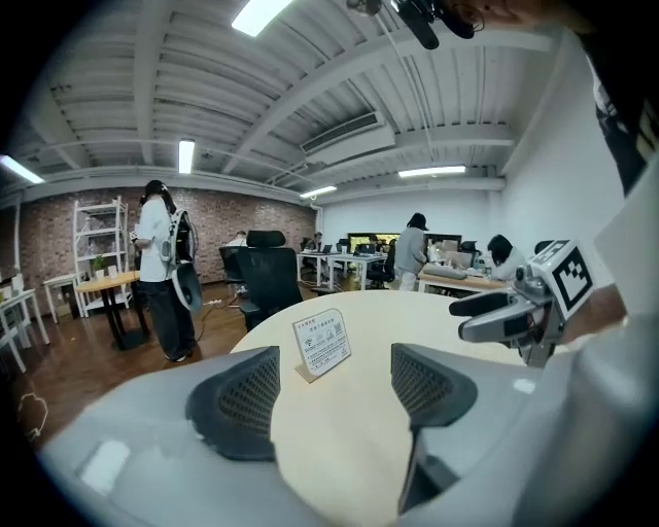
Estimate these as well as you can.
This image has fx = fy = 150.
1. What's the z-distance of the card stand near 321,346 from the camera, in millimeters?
About 265 mm from the camera.
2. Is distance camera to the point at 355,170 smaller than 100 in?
No
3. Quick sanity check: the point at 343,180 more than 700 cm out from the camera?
No
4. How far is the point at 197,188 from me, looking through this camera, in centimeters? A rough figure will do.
Depth: 258 cm.
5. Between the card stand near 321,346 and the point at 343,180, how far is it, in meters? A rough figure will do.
Close to 4.77 m.
